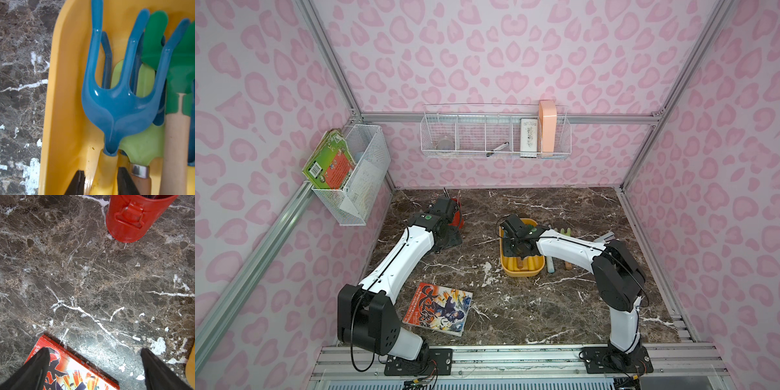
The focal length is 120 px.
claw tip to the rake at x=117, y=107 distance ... 54 millimeters.
